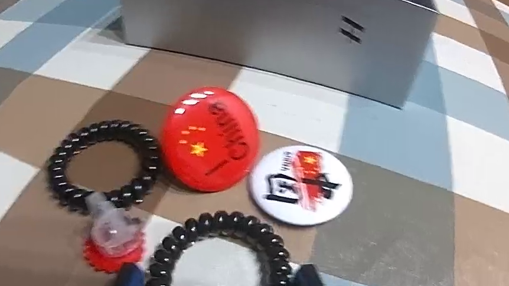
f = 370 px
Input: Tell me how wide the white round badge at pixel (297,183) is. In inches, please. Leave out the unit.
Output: 1.7
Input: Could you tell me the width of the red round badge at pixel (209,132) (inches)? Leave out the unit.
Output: 1.6
